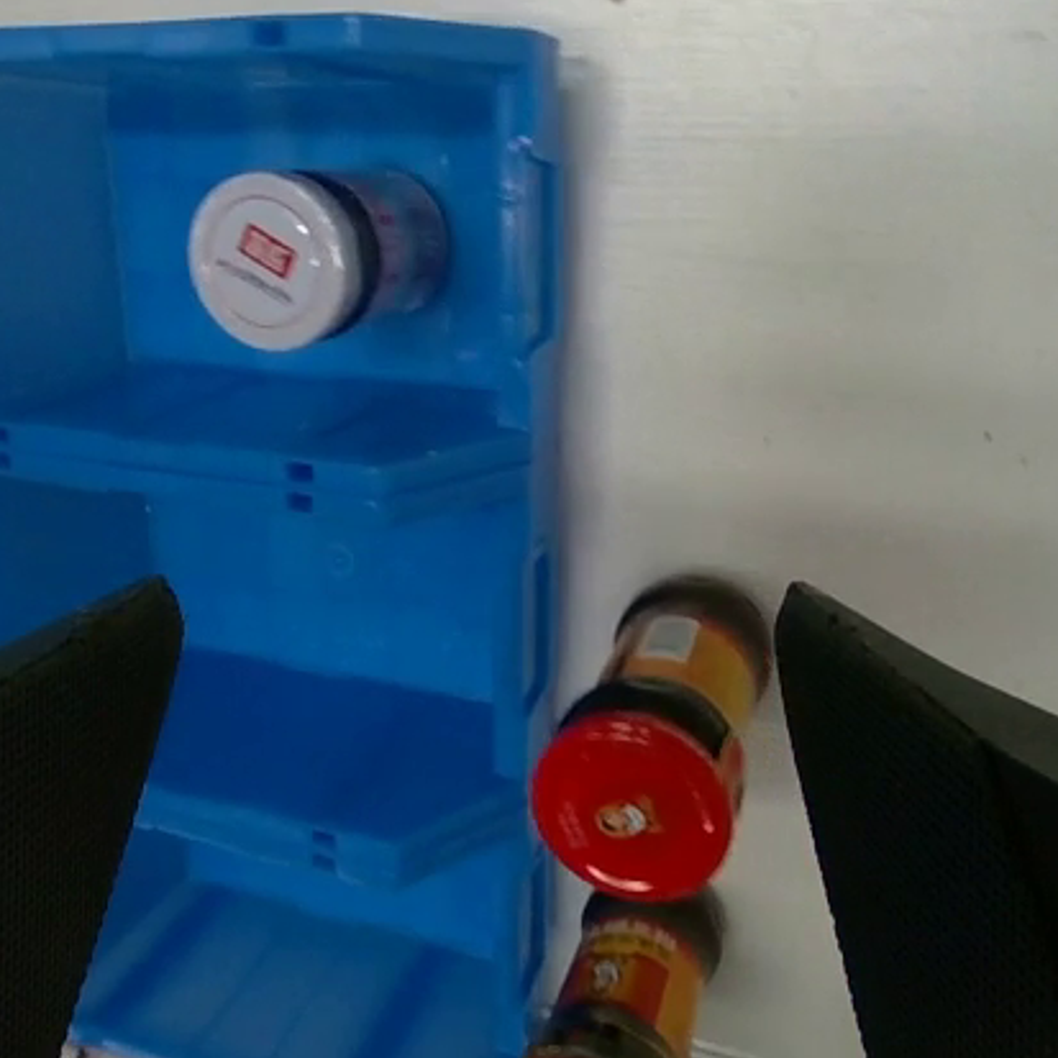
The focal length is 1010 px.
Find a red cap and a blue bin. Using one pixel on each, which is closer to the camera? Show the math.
Red cap: pixel (634, 803), depth ≈ 31.5 cm
Blue bin: pixel (326, 918), depth ≈ 55.7 cm
Comparison: 31.5 < 55.7
Answer: red cap
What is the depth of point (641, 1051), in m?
0.378
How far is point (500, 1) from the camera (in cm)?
38.7
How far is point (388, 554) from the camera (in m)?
0.476
